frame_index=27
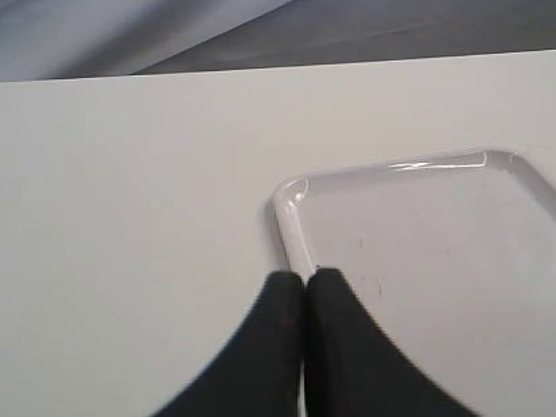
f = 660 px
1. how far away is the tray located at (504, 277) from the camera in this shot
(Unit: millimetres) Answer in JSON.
{"result_mm": 389}
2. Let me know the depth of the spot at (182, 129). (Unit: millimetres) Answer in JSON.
{"result_mm": 560}
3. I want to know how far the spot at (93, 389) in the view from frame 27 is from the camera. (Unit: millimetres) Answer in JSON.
{"result_mm": 343}
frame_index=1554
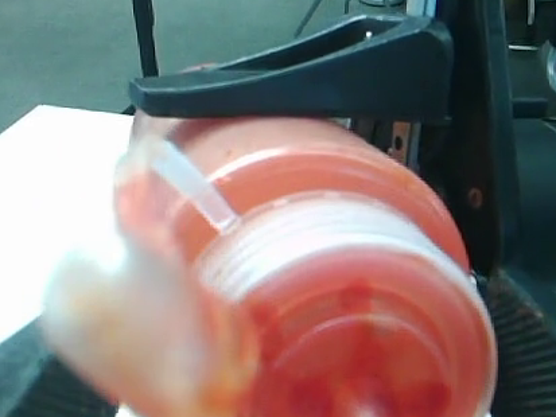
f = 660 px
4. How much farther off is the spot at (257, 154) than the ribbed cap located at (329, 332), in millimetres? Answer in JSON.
{"result_mm": 25}
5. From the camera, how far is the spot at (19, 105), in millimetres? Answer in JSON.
{"result_mm": 2462}
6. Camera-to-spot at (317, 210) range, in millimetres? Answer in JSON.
{"result_mm": 107}
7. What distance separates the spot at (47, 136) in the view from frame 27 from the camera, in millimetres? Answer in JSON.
{"result_mm": 564}
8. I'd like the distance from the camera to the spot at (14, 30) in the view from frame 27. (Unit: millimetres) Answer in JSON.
{"result_mm": 739}
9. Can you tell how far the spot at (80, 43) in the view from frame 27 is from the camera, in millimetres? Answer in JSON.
{"result_mm": 760}
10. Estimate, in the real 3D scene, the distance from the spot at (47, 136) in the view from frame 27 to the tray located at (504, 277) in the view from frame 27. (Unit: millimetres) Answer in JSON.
{"result_mm": 384}
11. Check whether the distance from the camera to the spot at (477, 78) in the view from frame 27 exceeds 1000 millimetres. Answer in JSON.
{"result": false}
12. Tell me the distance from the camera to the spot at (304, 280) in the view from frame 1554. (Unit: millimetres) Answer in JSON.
{"result_mm": 94}
